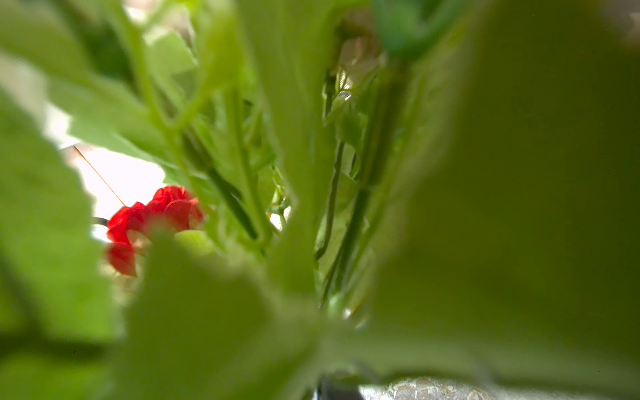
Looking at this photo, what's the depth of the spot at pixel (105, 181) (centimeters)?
approximately 57.3 cm
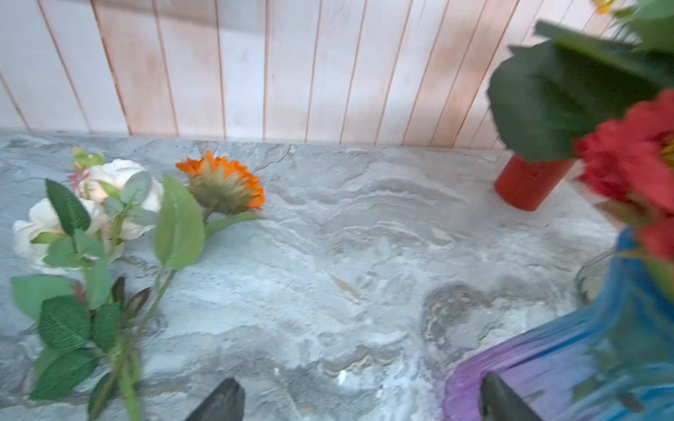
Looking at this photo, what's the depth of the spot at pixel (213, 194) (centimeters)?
approximately 35.7 cm
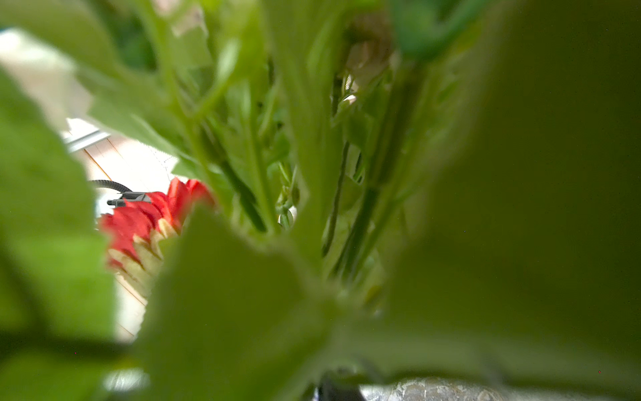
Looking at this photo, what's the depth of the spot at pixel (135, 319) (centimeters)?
approximately 5.9 cm
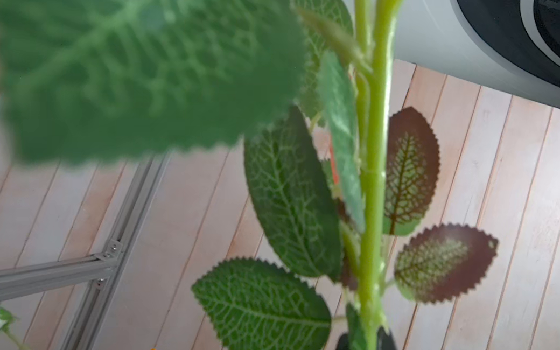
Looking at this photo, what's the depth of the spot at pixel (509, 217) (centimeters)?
approximately 61.0 cm
